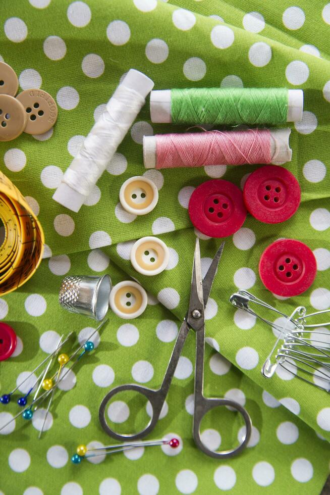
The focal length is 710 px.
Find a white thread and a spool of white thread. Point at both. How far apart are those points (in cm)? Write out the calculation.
White thread: pixel (105, 136), depth ~ 30.7 cm
Spool of white thread: pixel (166, 118), depth ~ 31.0 cm
Gap in the image plane ~ 2.8 cm
Depth gap = 31.0 - 30.7 = 0.3 cm
Distance = sqrt(gap in the image plane**2 + depth gap**2) = sqrt(2.8**2 + 0.3**2) = 2.8 cm
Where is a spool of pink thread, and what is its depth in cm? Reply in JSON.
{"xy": [217, 148], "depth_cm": 30.9}
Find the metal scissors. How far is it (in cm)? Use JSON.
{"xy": [200, 399], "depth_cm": 32.5}
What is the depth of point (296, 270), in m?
0.324
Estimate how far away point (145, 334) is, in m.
0.336
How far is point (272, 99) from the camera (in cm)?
30.5
